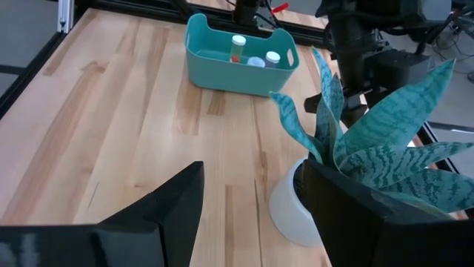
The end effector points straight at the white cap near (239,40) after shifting 0.4 cm to the left and 5.6 cm up.
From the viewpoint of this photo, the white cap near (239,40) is 46.5 cm away.
